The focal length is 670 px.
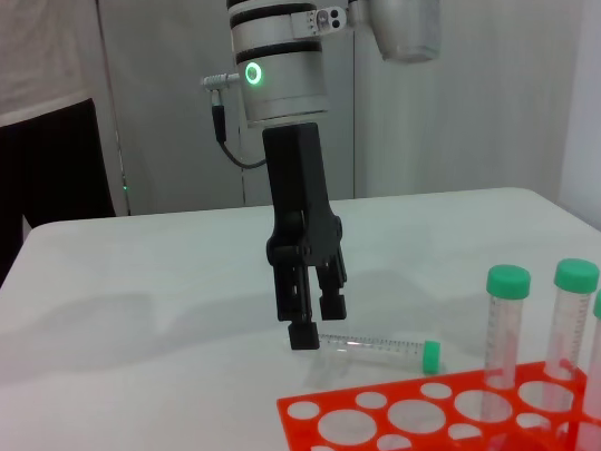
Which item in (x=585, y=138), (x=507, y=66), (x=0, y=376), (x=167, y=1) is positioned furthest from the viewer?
(x=167, y=1)

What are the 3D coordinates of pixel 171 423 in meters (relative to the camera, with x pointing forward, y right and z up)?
(0.441, -0.084, -0.129)

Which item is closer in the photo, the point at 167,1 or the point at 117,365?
the point at 117,365

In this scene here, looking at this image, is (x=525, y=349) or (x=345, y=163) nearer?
(x=525, y=349)

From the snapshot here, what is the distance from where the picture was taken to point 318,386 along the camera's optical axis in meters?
0.477

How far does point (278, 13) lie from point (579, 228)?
50.7 cm

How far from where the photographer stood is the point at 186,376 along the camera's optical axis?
49.0 centimetres

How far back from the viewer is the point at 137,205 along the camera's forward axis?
1.953 meters

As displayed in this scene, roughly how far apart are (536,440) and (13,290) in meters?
0.472

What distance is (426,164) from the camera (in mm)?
1305

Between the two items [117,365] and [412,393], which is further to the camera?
[117,365]

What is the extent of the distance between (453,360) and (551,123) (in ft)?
1.548

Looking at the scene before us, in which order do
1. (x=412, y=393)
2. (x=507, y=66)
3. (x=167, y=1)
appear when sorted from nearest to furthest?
1. (x=412, y=393)
2. (x=507, y=66)
3. (x=167, y=1)

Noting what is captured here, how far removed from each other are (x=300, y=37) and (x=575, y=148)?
20.81 inches

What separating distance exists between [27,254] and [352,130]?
121.1 centimetres

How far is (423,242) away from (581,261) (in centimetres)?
37.0

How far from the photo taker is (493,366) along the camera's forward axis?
0.359 metres

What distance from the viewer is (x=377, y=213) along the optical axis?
80.6 centimetres

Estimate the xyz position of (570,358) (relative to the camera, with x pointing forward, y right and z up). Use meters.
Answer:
(0.360, 0.145, -0.071)

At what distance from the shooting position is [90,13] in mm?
1757

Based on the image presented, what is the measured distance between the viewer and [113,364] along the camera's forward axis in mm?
505

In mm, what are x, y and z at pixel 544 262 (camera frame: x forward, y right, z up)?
(676, 247, -37)

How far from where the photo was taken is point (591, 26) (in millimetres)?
757
